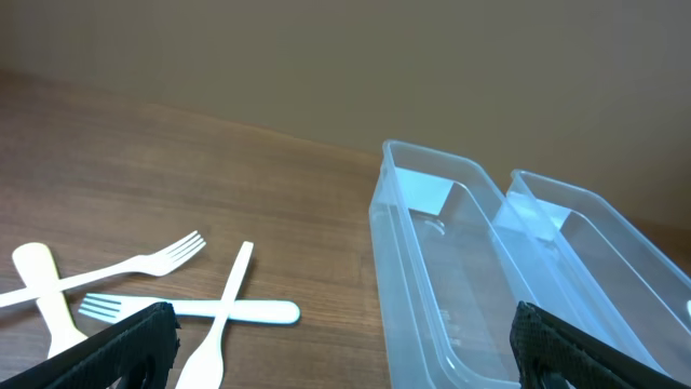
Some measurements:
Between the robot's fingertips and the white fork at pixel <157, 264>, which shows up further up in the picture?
the white fork at pixel <157, 264>
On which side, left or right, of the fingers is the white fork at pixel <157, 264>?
left
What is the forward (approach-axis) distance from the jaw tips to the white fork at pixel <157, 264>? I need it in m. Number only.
0.173
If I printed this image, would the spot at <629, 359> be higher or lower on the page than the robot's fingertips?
lower
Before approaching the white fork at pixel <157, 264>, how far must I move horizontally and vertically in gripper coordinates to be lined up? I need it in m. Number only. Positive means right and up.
-0.164, -0.114
